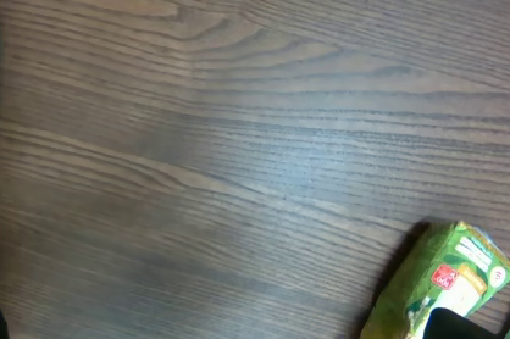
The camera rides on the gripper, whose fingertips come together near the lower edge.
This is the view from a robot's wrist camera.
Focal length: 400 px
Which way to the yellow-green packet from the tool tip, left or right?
right

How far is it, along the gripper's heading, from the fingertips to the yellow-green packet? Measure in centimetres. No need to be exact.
approximately 14cm

